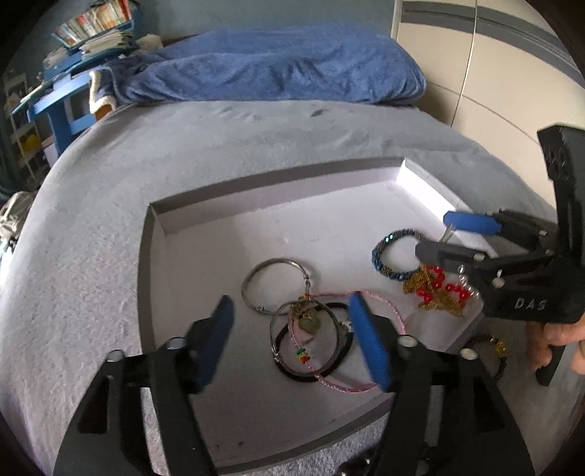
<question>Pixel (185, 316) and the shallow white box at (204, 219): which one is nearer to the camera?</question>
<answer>That's pixel (185, 316).</answer>
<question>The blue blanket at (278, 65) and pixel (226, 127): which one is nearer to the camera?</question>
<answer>That's pixel (226, 127).</answer>
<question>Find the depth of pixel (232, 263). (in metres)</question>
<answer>Depth: 0.165 m.</answer>
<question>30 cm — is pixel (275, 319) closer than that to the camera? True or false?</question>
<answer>True.</answer>
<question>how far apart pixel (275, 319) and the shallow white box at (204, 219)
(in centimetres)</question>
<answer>Straight line: 10.8 cm.</answer>
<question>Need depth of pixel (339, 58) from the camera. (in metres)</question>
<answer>About 0.682 m from the camera.</answer>
